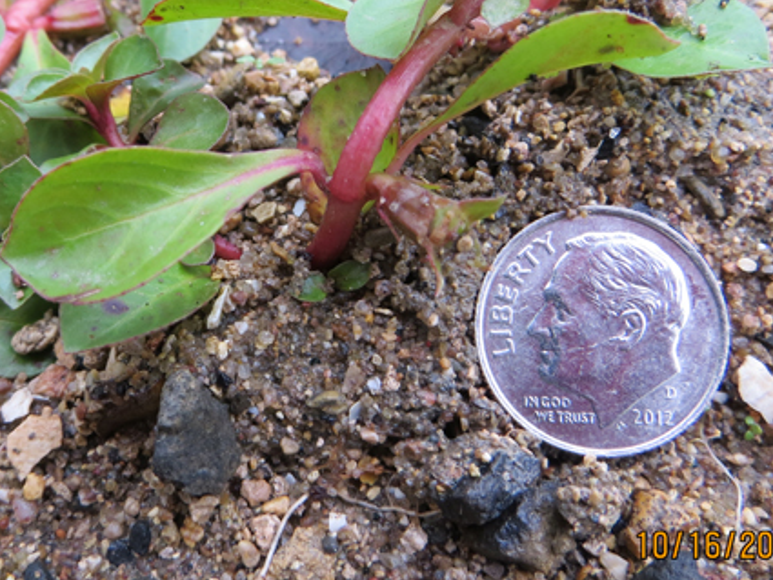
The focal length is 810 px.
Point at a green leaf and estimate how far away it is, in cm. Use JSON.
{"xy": [130, 215], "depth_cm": 5.1}
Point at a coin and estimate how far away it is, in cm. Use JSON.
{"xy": [602, 331], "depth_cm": 5.9}
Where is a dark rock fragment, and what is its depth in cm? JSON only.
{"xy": [193, 437], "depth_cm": 5.5}
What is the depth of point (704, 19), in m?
0.06
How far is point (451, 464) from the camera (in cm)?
5.6
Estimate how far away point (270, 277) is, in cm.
6.1
